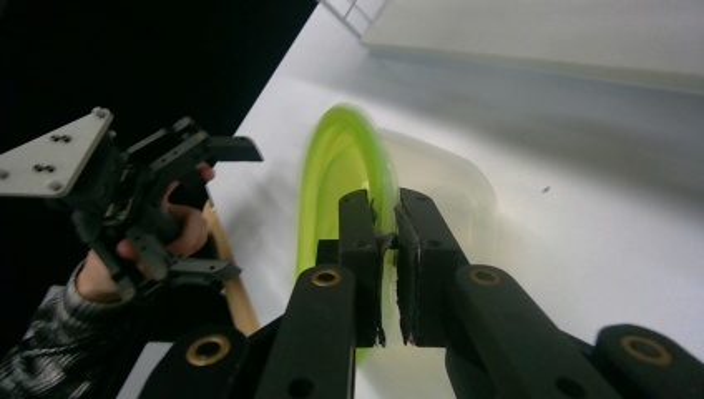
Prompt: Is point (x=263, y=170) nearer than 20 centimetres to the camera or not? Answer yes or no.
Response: no

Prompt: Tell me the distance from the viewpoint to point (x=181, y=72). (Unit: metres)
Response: About 0.985 metres from the camera.

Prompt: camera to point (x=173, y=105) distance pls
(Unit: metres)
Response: Approximately 1.014 metres.

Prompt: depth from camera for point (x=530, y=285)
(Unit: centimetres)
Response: Point (x=530, y=285) sits about 15.4 centimetres away.

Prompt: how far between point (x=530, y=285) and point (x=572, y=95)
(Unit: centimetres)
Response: They're about 9.4 centimetres apart.

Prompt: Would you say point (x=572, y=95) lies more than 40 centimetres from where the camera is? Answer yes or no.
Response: no

